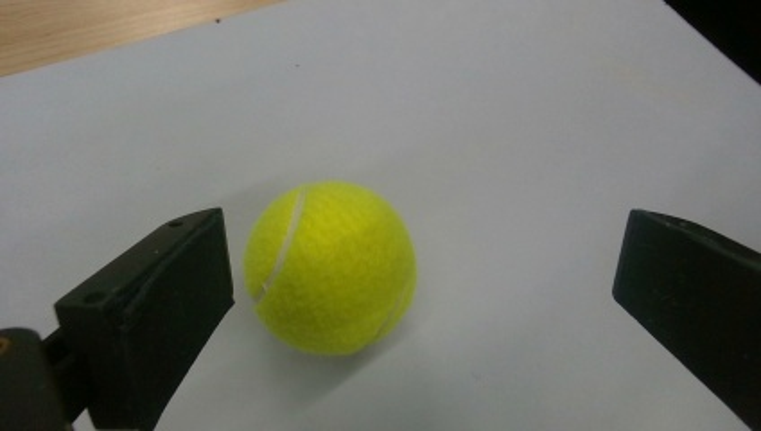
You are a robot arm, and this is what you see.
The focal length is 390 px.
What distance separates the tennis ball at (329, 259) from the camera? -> ~12.6 centimeters
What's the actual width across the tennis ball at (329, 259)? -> ~6.2 centimeters
